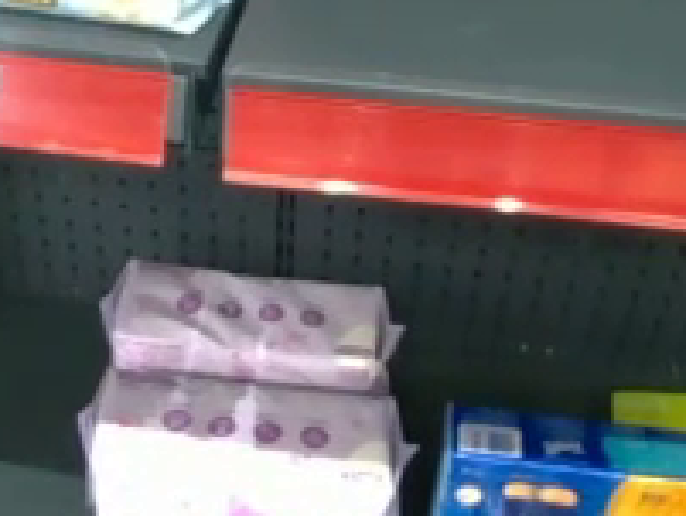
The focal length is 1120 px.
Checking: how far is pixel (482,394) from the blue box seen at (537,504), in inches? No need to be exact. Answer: It's about 9 inches.
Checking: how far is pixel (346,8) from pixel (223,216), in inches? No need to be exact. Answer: It's about 15 inches.
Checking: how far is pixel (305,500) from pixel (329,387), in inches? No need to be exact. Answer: It's about 4 inches.
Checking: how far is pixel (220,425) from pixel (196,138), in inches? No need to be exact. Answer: It's about 11 inches.
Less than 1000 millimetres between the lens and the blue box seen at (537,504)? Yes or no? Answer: Yes
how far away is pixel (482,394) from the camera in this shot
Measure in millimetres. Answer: Maybe 926 millimetres.
